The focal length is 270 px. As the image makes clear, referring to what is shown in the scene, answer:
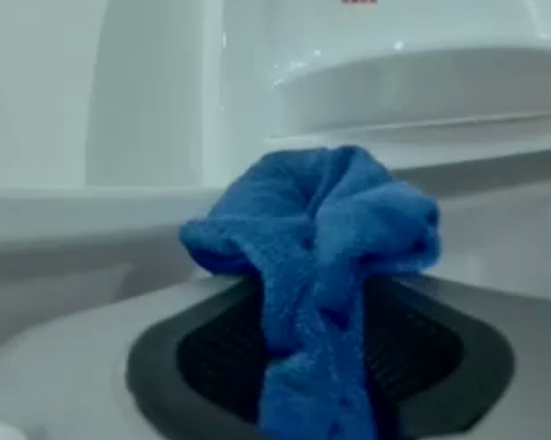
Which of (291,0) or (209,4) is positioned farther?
(209,4)

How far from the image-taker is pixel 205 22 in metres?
0.427

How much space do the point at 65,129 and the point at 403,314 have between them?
0.318 metres

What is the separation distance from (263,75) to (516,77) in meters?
0.143

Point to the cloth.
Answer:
(320, 253)

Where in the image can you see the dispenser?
[427,40]

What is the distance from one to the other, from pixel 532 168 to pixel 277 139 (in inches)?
7.46

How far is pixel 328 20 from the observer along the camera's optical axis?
15.3 centimetres

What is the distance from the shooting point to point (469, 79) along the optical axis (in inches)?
3.99

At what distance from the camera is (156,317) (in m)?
0.068

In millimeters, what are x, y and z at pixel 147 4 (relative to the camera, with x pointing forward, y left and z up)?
(271, 186, 276)

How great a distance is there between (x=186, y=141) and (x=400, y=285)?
40.5cm

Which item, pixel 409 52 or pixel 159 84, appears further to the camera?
pixel 159 84

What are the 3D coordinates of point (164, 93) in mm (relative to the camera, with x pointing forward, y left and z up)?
(343, 163, 172)

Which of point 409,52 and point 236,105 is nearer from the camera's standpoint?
point 409,52

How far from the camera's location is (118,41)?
0.238m

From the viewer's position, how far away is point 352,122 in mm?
128

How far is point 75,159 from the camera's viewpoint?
0.759 feet

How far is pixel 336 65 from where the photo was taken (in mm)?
114
